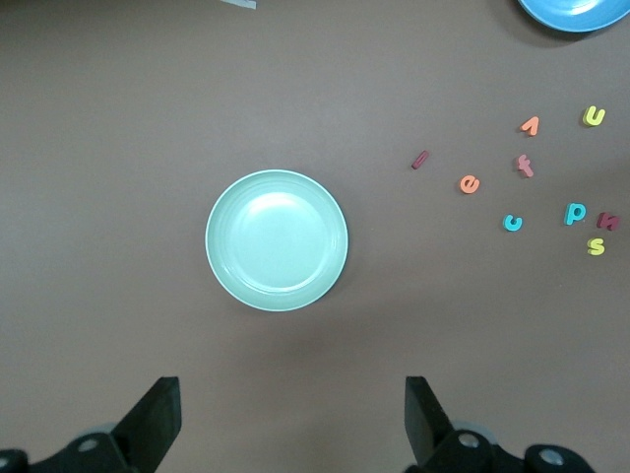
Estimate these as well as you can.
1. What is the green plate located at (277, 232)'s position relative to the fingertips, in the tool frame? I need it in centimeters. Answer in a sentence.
The move that takes the tool tip to the green plate, in its own frame, is 4.9 centimetres to the left, 4.1 centimetres up and 38.6 centimetres forward.
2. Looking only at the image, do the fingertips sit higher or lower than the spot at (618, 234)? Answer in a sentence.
In the image, the fingertips appear lower than the spot at (618, 234).
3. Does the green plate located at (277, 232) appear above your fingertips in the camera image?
Yes.
